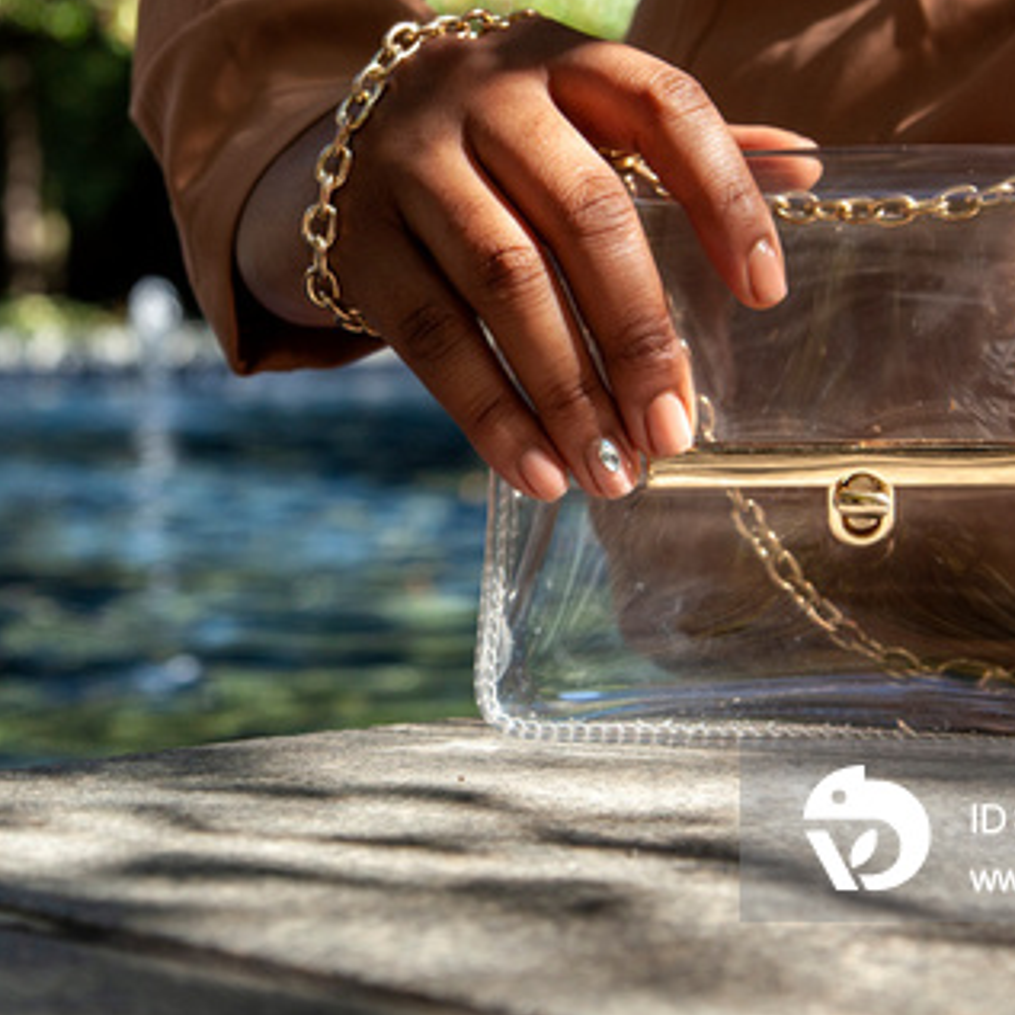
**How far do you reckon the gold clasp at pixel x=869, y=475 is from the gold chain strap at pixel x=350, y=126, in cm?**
17 cm

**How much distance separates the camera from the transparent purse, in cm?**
93 cm

